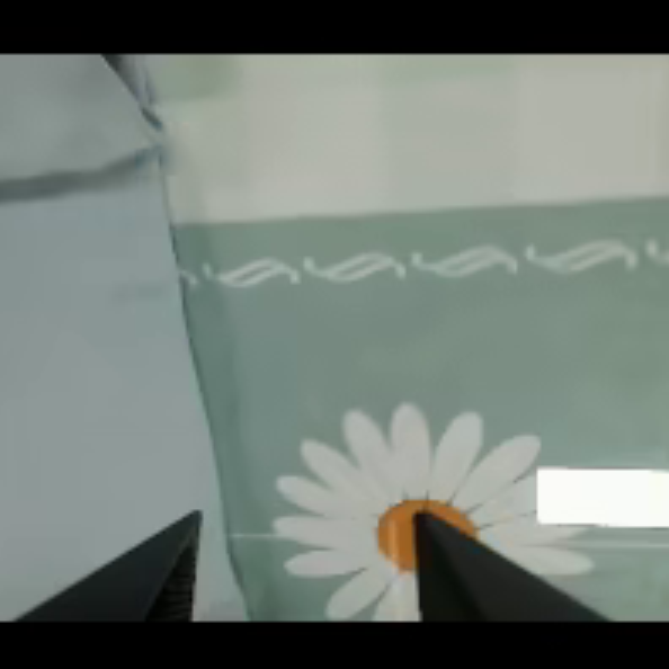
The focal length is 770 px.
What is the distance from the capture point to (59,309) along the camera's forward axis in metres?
0.281

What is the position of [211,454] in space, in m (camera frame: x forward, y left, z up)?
(0.299, 0.048, -0.047)

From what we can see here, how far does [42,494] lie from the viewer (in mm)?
318

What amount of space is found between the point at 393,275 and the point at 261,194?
0.167ft

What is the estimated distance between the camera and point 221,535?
0.315 m

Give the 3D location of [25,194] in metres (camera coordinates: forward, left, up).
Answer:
(0.263, 0.105, 0.048)

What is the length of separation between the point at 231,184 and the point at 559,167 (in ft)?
0.335

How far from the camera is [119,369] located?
0.289m

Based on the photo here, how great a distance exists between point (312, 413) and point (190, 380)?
47mm

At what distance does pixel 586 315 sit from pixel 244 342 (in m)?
0.116

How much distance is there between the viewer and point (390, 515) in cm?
29.9

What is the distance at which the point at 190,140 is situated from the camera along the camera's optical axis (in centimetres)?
25.0

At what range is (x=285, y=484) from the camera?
300 millimetres

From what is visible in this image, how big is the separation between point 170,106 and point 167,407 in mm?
111

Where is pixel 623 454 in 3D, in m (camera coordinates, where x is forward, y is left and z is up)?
(0.276, -0.102, -0.042)

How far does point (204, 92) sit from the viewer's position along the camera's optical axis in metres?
0.243

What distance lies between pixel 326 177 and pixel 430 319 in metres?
0.059

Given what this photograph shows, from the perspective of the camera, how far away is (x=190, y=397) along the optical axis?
29.0 cm
